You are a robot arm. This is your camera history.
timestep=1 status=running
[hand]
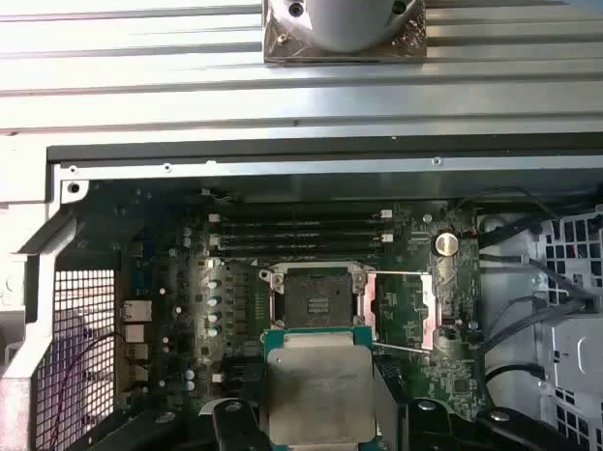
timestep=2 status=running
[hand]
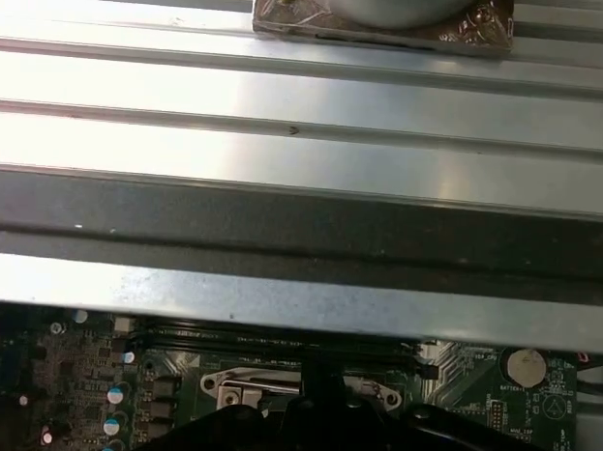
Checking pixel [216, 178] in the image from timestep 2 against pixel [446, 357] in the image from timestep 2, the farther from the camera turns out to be pixel [216, 178] in the image from timestep 2.
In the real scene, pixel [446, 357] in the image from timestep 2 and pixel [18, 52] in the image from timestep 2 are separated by 308 mm, point to point.
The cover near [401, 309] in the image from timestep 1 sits 336 mm from the camera.
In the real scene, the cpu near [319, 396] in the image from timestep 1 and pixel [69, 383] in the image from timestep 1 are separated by 180 mm, point to point.
